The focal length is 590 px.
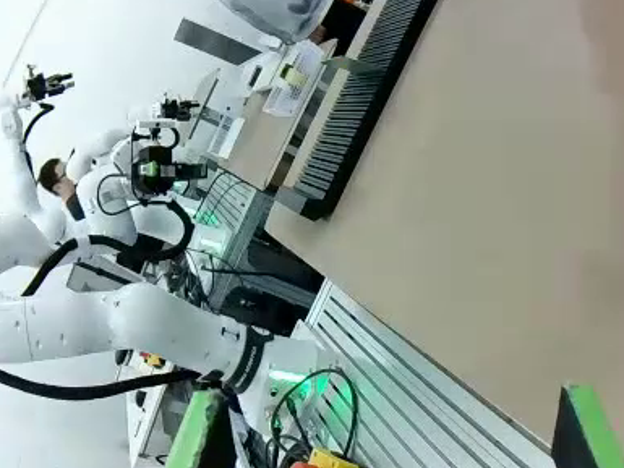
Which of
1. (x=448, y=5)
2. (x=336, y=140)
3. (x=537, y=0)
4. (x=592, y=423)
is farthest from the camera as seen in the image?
(x=336, y=140)

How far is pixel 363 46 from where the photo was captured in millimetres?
1061

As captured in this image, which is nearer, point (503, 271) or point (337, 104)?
point (503, 271)

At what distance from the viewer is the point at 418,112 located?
0.78 metres

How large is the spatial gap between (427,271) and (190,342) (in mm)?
518

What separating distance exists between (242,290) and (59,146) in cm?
336.8

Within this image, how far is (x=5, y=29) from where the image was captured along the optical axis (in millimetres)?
4450

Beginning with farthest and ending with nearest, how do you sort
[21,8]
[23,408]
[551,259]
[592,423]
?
[21,8], [23,408], [551,259], [592,423]

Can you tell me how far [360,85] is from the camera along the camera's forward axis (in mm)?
978

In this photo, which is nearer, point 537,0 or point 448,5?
point 537,0

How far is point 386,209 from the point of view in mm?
750

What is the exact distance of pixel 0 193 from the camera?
4.80 m

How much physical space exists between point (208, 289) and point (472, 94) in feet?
5.26

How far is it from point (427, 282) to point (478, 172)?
0.13 meters

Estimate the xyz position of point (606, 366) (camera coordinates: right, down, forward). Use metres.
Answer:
(0.199, 0.091, 0.354)

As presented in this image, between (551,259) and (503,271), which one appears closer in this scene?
(551,259)

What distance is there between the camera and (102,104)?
488.4 cm

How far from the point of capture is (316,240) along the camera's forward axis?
0.93 metres

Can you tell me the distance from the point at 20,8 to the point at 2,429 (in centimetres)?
345.6

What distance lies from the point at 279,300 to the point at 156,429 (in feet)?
2.47

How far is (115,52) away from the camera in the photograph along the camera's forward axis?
4785 millimetres

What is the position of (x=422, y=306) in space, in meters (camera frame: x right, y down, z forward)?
(0.113, 0.076, 0.591)

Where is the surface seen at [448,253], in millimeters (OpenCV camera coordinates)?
(139, 20, 585)
